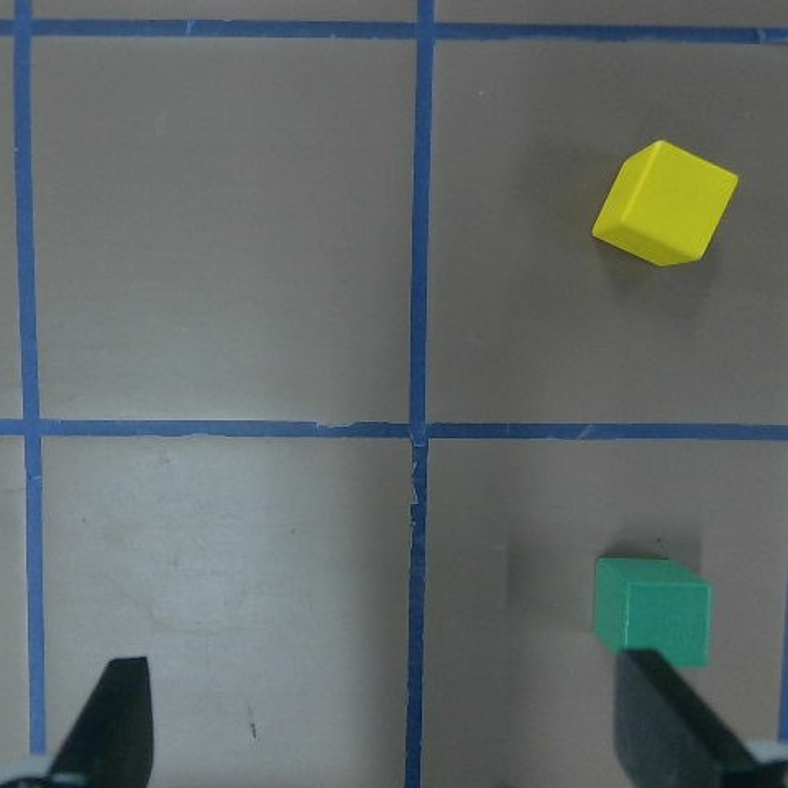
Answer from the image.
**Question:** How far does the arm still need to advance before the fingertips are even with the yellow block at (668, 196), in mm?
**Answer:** ~274 mm

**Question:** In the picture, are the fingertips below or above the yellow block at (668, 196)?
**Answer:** Below

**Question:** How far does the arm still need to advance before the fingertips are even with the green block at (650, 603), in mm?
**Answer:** ~266 mm

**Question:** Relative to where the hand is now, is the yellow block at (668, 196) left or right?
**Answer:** Right

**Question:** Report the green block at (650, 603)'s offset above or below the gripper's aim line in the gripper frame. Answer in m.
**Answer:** 0.091 m down

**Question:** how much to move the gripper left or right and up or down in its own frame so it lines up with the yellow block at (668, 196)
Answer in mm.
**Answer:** 177 mm to the right, 137 mm up

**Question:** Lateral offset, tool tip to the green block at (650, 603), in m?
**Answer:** 0.175 m to the right

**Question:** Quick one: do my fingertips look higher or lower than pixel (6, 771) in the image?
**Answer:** Higher

